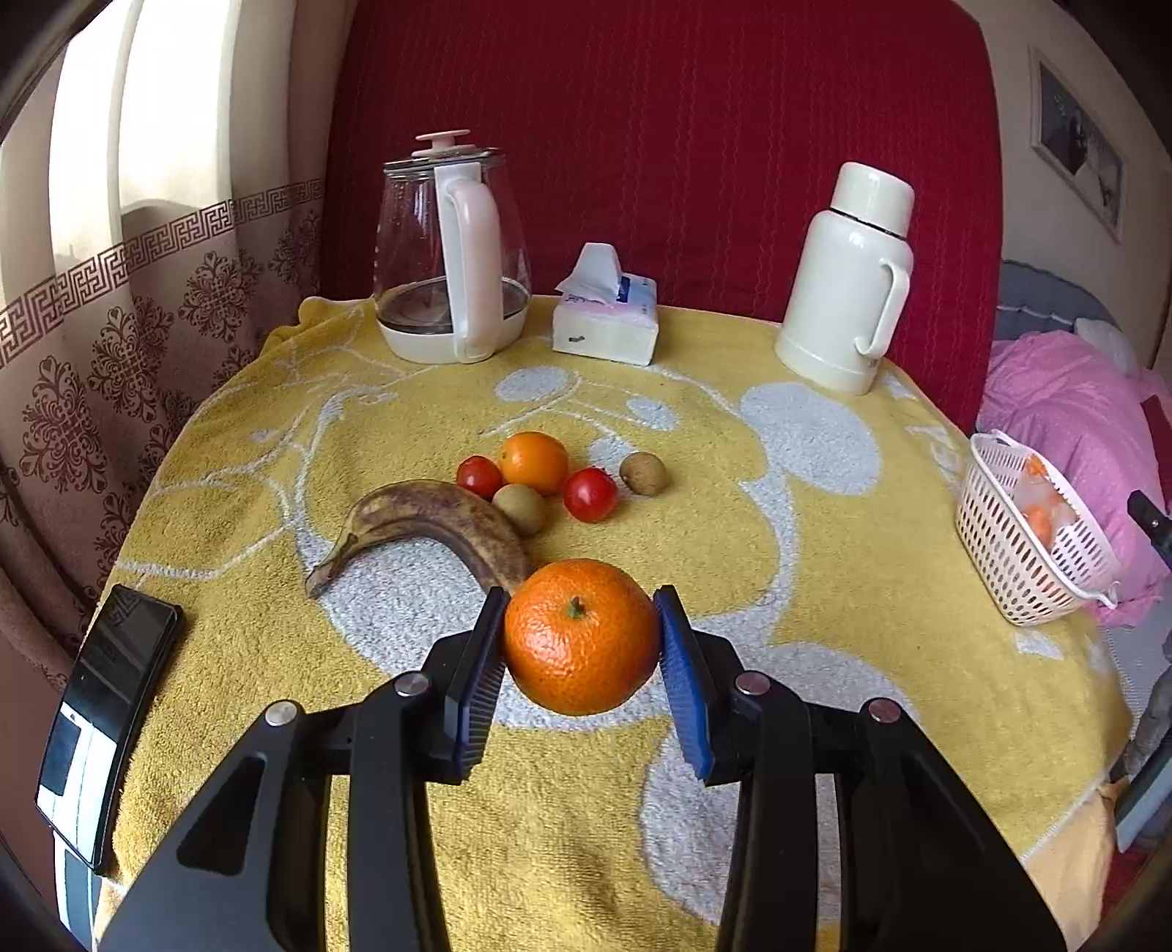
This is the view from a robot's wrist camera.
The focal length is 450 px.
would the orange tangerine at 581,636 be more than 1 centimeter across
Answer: yes
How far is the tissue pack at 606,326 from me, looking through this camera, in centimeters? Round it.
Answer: 38 centimeters
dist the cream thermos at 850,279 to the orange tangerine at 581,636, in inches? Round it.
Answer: 17 inches
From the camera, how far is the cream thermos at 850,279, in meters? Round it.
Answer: 0.35 meters
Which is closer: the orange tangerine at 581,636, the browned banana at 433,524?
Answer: the orange tangerine
